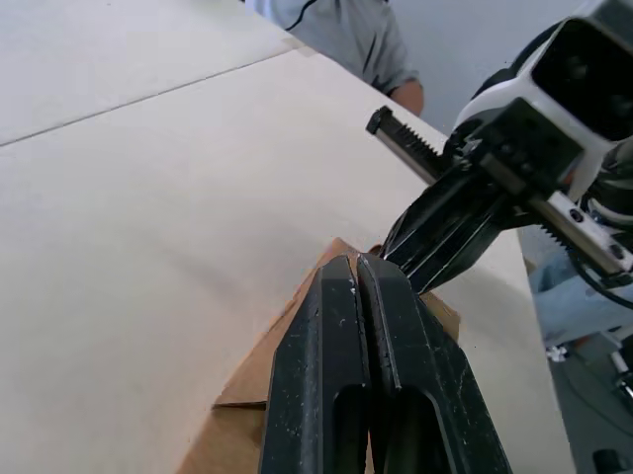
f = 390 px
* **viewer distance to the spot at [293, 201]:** 0.287 meters.
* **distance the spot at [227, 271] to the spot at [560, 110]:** 0.173 meters.
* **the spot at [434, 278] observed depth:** 0.137 meters.
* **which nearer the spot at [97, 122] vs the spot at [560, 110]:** The spot at [560, 110].
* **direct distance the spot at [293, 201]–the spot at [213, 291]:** 0.106 meters.
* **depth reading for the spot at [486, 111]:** 0.161 meters.
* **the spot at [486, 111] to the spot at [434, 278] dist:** 0.077 meters.
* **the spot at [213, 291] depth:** 0.204 meters.
